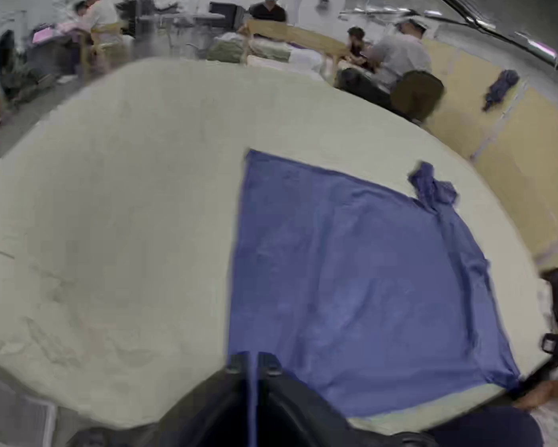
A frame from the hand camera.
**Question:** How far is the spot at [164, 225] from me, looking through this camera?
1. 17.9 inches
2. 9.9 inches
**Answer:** 2. 9.9 inches

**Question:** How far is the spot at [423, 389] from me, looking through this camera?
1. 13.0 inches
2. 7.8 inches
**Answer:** 2. 7.8 inches

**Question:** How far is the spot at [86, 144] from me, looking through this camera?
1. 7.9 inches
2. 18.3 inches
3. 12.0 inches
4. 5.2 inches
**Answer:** 3. 12.0 inches

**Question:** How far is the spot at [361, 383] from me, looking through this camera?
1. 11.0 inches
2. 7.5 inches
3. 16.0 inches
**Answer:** 2. 7.5 inches

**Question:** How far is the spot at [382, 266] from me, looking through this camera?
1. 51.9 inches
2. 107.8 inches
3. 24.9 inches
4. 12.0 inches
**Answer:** 4. 12.0 inches

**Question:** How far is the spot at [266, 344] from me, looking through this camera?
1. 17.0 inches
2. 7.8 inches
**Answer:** 2. 7.8 inches

